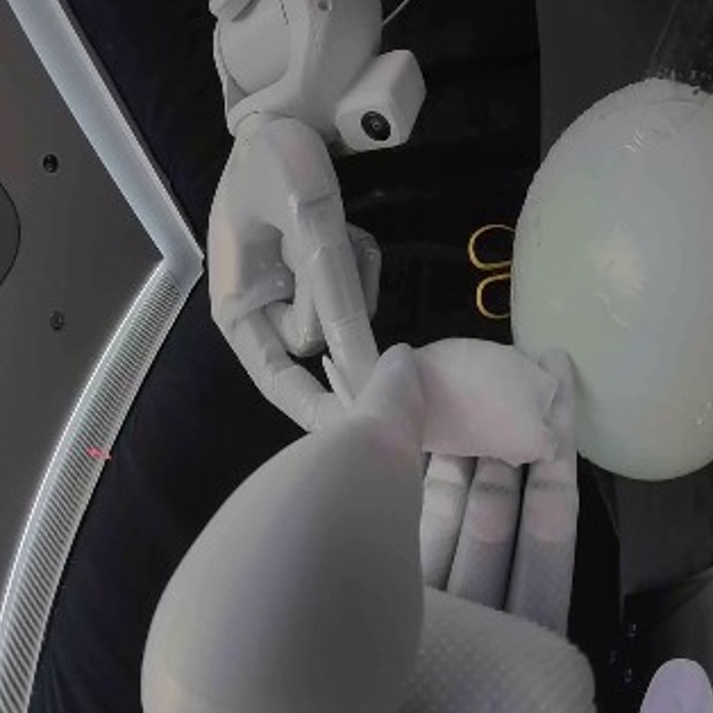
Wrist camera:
Query: Depth-wise, point 255,459 or point 219,362: which comes first?
Result: Point 255,459.
Query: Which of the two, point 78,498 or point 187,273, is further from the camera?
Result: Point 187,273.
Query: How far is point 160,491 from where the picture was taken? (in m) Round it.
Result: 0.91 meters.
Query: Depth reading at point 57,509? (in m) Round it.
Result: 0.85 meters.
Query: i need the depth for point 80,455
(in m) Round it.
Result: 0.98 meters.
Query: What is the distance between point 80,455 and point 78,498, measured point to point? (in m) Round it.
Result: 0.16 meters.
